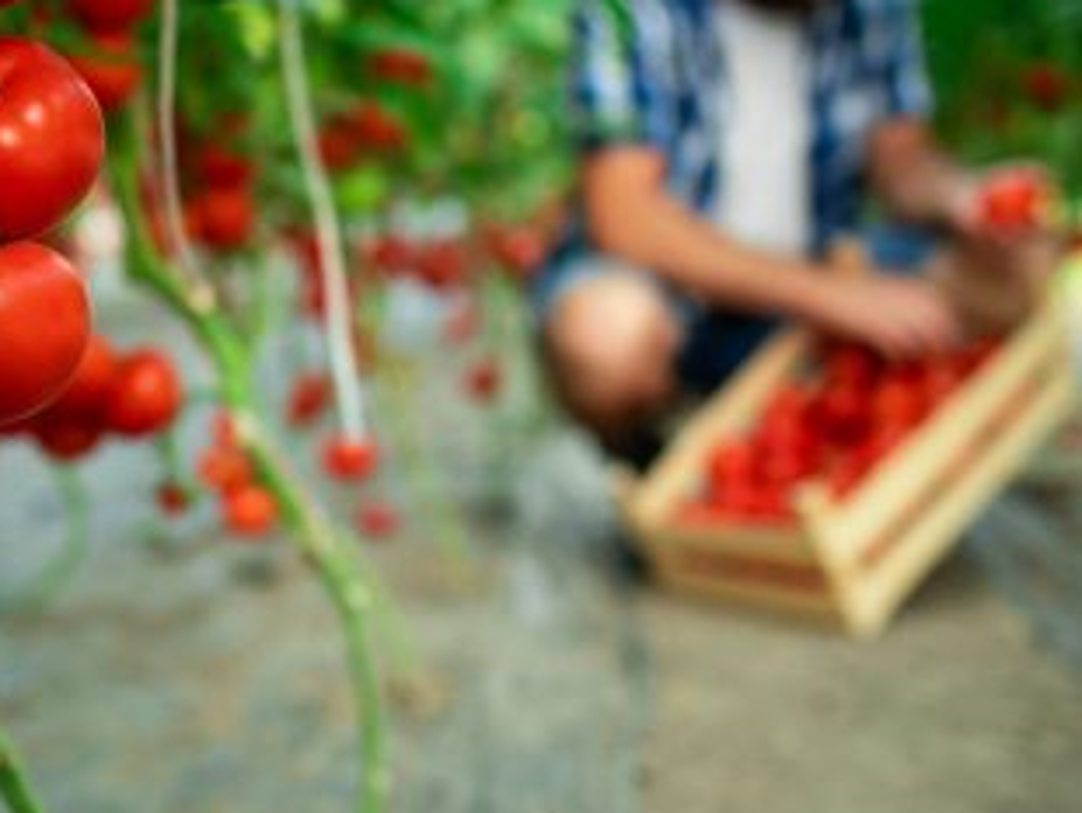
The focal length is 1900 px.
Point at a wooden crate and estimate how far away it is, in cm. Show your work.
Pixel: (877, 511)
Endpoints: (654, 567), (1073, 399)
Size in pixels = √((1073 - 654)² + (567 - 399)²) = 451 px
Real size ≈ 48.2 cm
Distance = focal length × real size / size in pixels = 1900 × 48.2 / 451 = 203.1 cm
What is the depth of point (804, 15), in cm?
249.4
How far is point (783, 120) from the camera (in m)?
2.507
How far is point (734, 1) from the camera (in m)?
2.480
